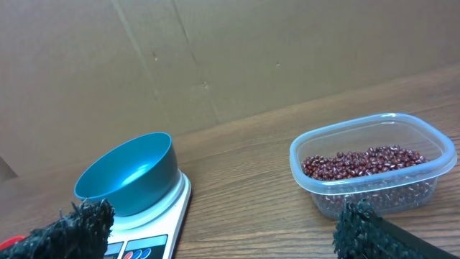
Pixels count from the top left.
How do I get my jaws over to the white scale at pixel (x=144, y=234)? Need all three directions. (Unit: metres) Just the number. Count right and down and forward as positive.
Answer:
(-0.122, 0.209, 0.170)
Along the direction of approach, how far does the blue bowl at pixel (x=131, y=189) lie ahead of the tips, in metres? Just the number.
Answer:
0.186
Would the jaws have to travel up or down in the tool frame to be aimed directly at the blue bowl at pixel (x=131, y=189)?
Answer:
down
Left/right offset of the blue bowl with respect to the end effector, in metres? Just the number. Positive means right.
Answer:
-0.135
